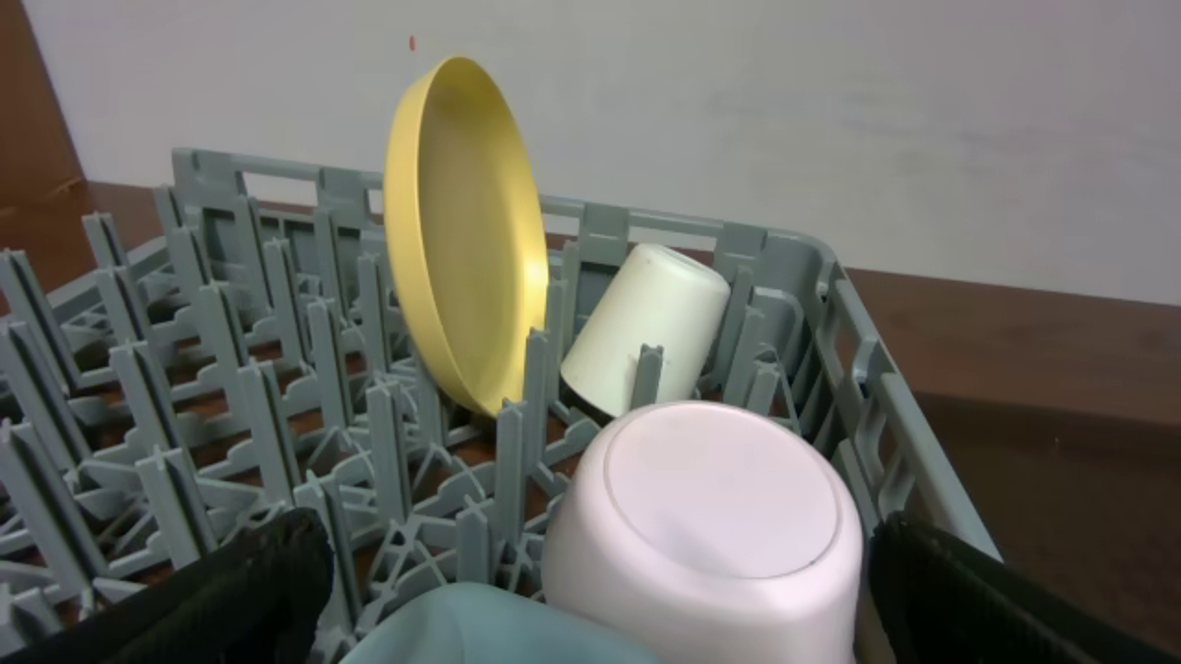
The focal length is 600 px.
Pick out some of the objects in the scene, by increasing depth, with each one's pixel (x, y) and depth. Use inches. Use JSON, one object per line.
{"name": "white cup", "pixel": [694, 532], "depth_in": 7.4}
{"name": "yellow plate", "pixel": [397, 154], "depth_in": 9.3}
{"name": "white cup", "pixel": [661, 296], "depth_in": 12.1}
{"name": "gray dish rack", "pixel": [214, 377], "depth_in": 13.8}

